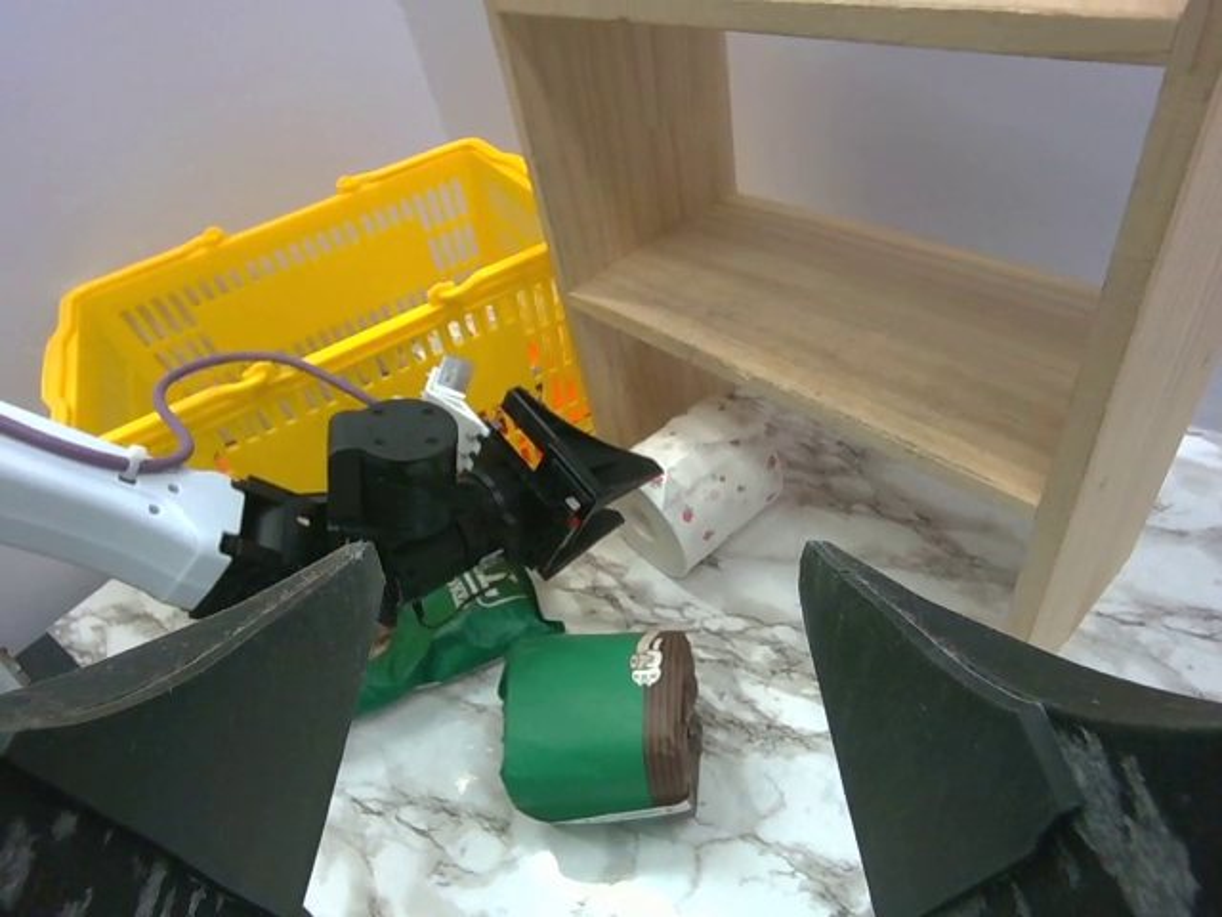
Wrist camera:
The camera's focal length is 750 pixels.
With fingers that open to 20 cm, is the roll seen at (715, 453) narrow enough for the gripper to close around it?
Yes.
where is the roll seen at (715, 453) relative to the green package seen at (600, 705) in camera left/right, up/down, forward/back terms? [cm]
Right: 8.6 cm, up: 15.3 cm, forward: 13.2 cm.
